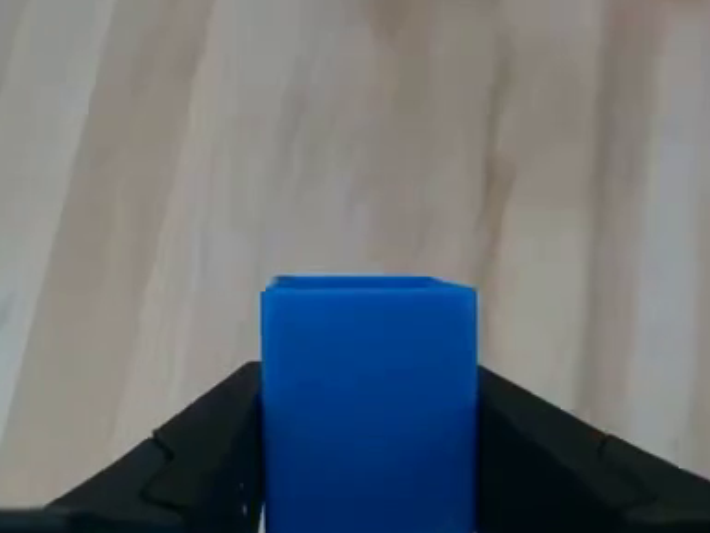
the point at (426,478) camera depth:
3 in
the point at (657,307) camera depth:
10 in
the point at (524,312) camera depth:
10 in
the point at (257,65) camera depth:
11 in
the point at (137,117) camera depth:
11 in
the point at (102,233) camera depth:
10 in
